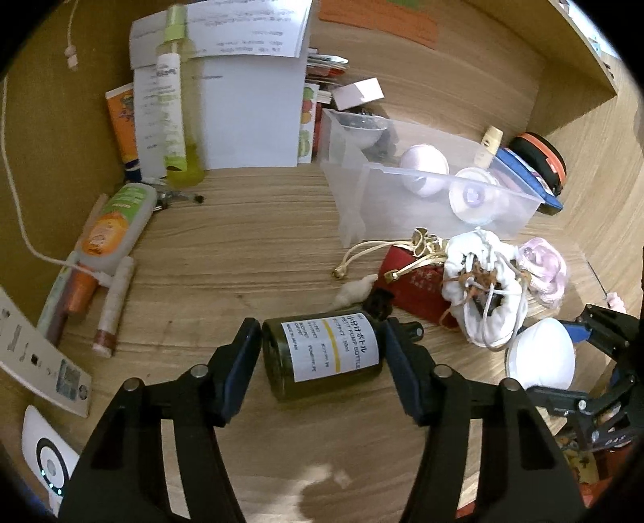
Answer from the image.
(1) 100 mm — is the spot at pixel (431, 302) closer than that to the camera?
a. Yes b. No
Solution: b
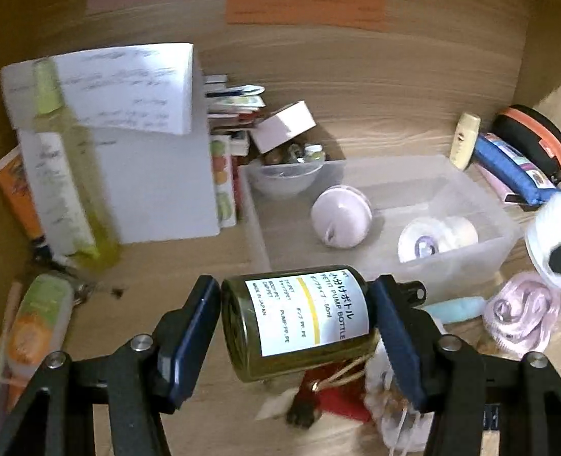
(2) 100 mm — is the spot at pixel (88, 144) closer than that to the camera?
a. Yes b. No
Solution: b
